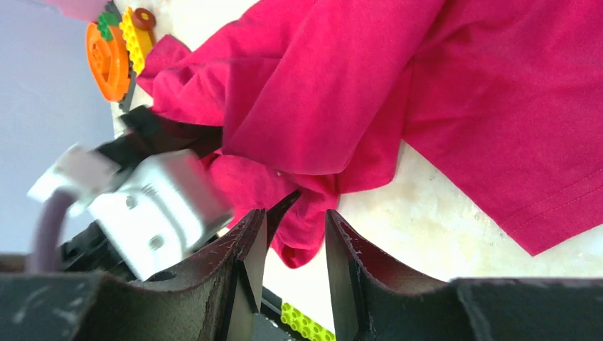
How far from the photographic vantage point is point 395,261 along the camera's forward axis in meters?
0.086

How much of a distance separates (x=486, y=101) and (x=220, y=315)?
0.187 m

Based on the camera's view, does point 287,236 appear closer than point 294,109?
No

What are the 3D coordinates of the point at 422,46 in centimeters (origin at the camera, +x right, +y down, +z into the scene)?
(7.8, -8.2, 19.8)

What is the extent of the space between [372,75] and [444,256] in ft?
0.445

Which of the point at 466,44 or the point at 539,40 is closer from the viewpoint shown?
the point at 539,40

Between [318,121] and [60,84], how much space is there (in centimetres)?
62.7

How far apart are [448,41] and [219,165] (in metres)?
0.261

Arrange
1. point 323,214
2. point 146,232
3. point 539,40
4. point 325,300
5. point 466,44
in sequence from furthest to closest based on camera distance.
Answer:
point 325,300
point 323,214
point 466,44
point 539,40
point 146,232

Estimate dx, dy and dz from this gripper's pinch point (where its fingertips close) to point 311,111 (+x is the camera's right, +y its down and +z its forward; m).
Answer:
(0.010, -0.060, 0.050)

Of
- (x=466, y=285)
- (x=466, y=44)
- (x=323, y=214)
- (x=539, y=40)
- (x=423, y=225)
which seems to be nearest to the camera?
(x=466, y=285)

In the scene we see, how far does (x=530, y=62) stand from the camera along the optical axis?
0.534 ft

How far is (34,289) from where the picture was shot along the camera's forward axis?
0.107 ft

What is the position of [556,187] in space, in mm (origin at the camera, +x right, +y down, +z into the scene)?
(139, 8, 166)

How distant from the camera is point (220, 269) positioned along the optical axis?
7.7cm

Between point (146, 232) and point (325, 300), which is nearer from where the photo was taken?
point (146, 232)

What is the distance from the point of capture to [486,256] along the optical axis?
0.199 m

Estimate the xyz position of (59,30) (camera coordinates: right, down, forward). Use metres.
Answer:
(-0.450, -0.263, 0.564)

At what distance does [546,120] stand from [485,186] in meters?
0.049

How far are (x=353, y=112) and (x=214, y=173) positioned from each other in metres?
0.223

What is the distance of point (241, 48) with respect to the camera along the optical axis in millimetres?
289

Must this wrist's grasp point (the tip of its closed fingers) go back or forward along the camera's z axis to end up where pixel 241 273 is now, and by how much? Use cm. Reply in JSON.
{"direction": "back", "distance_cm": 6.1}

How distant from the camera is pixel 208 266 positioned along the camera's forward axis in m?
0.080

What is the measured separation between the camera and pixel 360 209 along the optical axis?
258 mm

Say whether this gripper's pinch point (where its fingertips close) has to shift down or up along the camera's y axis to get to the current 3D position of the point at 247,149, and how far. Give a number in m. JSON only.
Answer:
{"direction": "up", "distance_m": 0.037}

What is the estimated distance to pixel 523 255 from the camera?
0.184m

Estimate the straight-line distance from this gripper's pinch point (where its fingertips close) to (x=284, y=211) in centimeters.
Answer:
10.5
